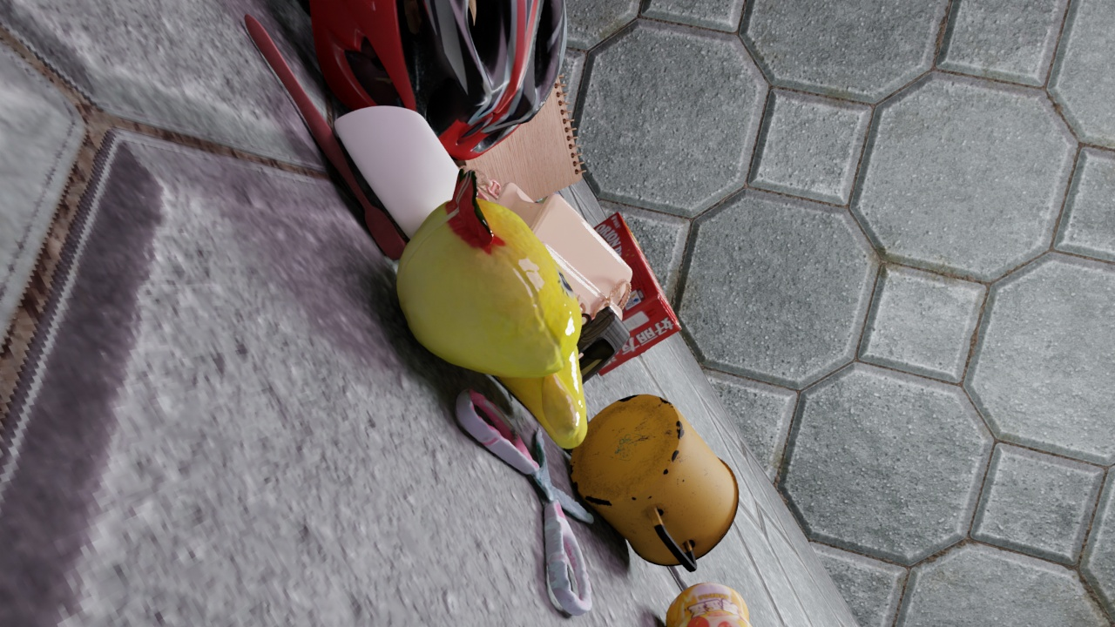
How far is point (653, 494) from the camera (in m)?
0.553
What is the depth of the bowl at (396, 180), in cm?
54.3
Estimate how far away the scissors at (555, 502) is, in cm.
50.0
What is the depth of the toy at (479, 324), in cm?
49.4
